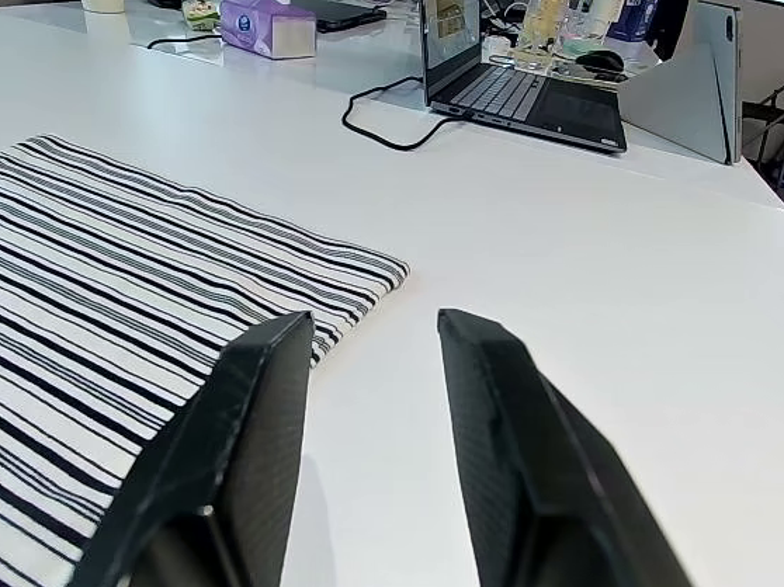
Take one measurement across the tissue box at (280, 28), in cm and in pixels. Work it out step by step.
True size ≈ 14.7 cm
Opposite edges: (221, 28), (315, 28)
Size in pixels = 315 − 221 = 94 px
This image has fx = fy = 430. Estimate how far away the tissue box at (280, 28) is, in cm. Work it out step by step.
Distance = focal length × true size ÷ size in pixels = 430 × 14.7 ÷ 94 = 67.2 cm
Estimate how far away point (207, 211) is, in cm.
29.8
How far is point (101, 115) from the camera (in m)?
0.40
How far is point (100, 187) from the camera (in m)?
0.30
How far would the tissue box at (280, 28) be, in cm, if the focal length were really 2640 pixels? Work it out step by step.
Distance = focal length × true size ÷ size in pixels = 2640 × 14.7 ÷ 94 = 412.9 cm
